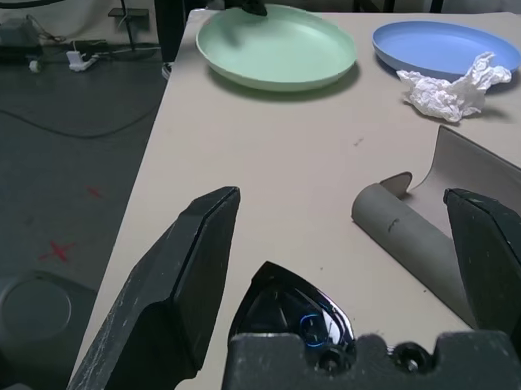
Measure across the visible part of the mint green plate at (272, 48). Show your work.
Actual size ≈ 18.9 cm
Edges: (198, 48), (355, 48)
Size in the image = 355 - 198 = 157 px
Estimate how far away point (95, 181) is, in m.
1.28
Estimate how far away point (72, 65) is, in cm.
186.6
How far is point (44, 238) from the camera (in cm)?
107.2
